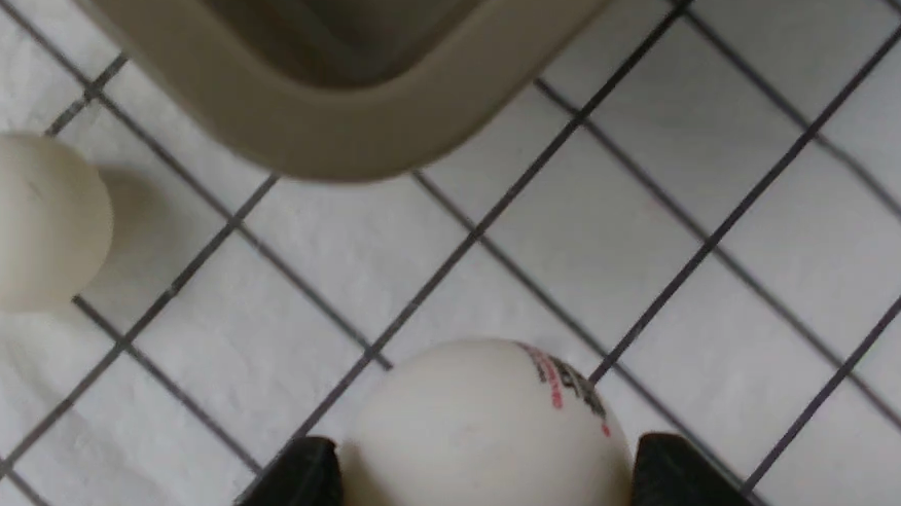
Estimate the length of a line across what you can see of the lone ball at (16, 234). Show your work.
Physical size ≈ 4.1 cm
Edge pixels: (16, 131), (16, 314)
Apparent size = 314 - 131 = 183 px
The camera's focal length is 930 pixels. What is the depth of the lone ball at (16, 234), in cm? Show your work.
Distance = focal length · physical size / apparent size = 930 · 4.1 / 183 = 20.8 cm
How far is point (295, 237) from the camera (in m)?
0.246
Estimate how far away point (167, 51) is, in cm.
14.9
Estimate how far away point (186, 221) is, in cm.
24.4
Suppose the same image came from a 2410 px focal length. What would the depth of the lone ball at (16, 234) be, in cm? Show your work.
Distance = focal length · physical size / apparent size = 2410 · 4.1 / 183 = 54.0 cm
